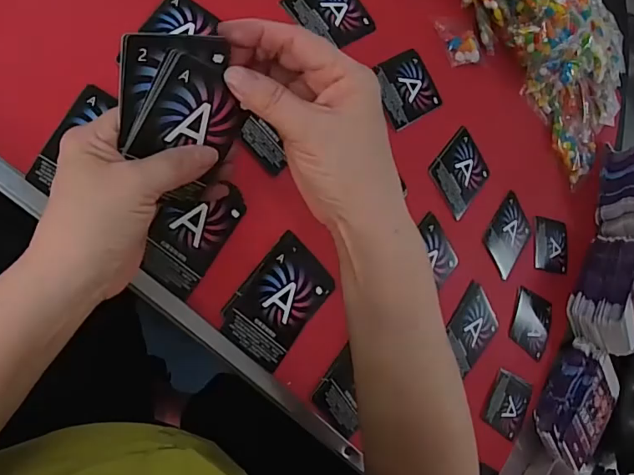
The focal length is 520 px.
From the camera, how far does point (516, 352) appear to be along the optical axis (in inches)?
21.75

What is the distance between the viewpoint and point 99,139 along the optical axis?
0.244 m

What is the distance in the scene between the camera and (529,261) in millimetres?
577

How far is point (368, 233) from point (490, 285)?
0.306m

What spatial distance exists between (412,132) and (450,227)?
9.5 centimetres

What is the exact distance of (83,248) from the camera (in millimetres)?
227

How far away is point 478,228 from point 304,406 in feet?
0.863

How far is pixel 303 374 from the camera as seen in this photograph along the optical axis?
0.394 meters

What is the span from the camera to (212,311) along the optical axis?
35.8 cm

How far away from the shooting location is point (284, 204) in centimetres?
39.1

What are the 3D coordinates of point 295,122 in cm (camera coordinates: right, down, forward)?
(-0.9, -5.8, 26.1)

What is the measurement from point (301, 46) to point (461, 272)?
0.308 m

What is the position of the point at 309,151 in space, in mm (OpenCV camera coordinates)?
(-2, -43, 259)

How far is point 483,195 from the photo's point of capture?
1.732ft

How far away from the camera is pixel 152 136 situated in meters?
0.263

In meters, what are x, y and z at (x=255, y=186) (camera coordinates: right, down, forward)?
(-0.044, -0.038, 0.380)

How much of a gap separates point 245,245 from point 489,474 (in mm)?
400
